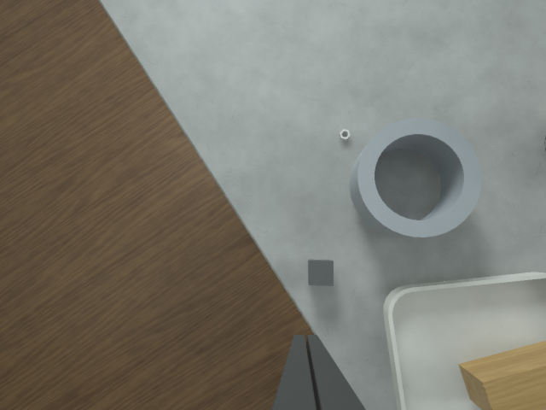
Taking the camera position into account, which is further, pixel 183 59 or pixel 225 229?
pixel 225 229

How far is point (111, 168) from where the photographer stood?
1.370 metres

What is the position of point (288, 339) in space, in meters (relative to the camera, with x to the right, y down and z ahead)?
(0.057, 0.483, 1.257)

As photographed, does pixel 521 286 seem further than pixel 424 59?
No

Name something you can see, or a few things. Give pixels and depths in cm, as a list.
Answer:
- cube (321, 272): 32.5 cm
- tray (457, 333): 33.0 cm
- nut (346, 131): 35.6 cm
- block (508, 379): 28.3 cm

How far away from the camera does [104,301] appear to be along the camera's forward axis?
131.5 cm

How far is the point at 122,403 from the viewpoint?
127.0cm

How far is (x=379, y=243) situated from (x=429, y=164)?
0.095 metres

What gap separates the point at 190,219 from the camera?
4.355 ft

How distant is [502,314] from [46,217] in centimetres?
151.4

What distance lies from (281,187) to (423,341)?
20.1 centimetres

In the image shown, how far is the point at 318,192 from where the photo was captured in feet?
1.167

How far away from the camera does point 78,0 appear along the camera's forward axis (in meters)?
1.460

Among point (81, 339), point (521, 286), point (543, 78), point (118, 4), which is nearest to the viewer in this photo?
point (521, 286)

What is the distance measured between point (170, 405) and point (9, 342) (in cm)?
66.0

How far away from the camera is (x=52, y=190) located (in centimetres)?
137.6

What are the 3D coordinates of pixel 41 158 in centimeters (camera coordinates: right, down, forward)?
(-92.4, -18.5, 139.4)

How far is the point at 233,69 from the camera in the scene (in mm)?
376
